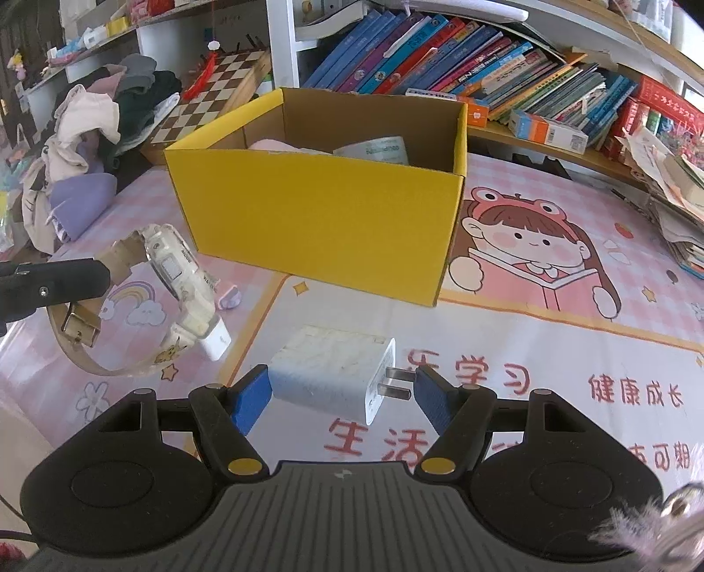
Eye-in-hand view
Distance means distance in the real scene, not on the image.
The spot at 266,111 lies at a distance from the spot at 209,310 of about 31.5 cm.
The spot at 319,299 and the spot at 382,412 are 10.8 cm apart.
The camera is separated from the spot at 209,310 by 13.3 cm.
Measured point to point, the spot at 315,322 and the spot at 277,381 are 11.9 cm apart.
